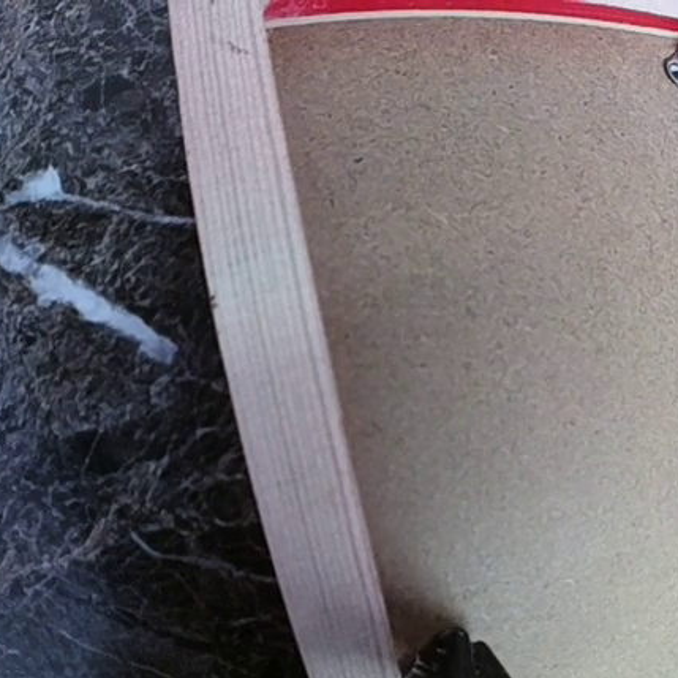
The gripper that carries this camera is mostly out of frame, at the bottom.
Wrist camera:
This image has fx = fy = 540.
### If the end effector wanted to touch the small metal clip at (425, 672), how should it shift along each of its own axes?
right 0.9 cm; down 0.9 cm; forward 0.5 cm

